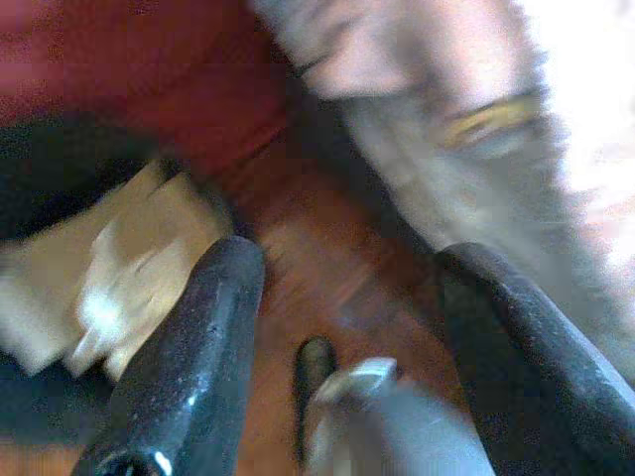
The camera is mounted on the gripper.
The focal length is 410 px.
Depth-wise, which is further back, the spot at (316, 42) or the spot at (341, 296)?
The spot at (341, 296).
Find the distance between the spot at (316, 42) and the spot at (308, 297). Round it. Say it as you would aloud.
Forty-four centimetres.
What depth would a depth sensor at the camera report for the spot at (107, 265)? Round it. Say it as you would aloud.
Fifty centimetres.
the spot at (193, 291) or the spot at (308, 297) nearer to camera
The spot at (193, 291).
How far does the spot at (162, 218) lie from the point of view of this shot? Round it. Say it as you would aloud.
Forty-seven centimetres.
Quick one: depth of the spot at (615, 194)? Round it. Say it as you would aloud.
Twenty-five centimetres.
